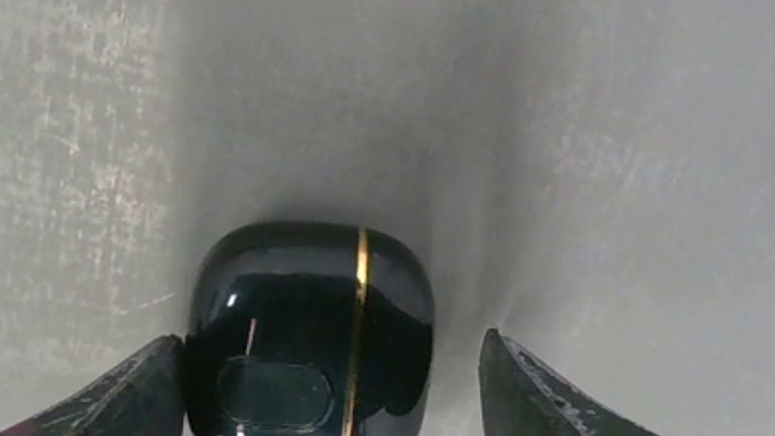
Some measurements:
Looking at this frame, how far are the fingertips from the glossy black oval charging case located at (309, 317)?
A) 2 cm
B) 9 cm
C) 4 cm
A

